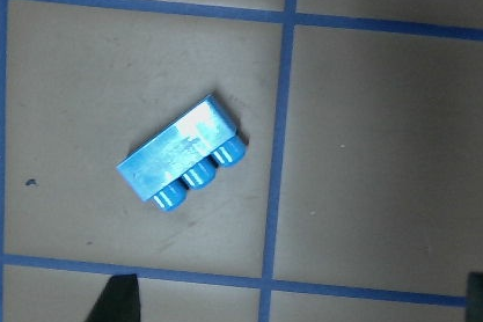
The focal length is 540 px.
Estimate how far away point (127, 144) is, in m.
0.465
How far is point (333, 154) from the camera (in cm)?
46.2
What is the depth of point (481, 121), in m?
0.456
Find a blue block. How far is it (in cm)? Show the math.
Location: (181, 158)
Endpoints: (138, 193), (232, 121)
Size in pixels = √((232 - 138)² + (193 - 121)²) = 118 px
Physical size ≈ 9.7 cm
Depth = focal length · physical size / size in pixels = 540 · 9.7 / 118 = 44.4 cm
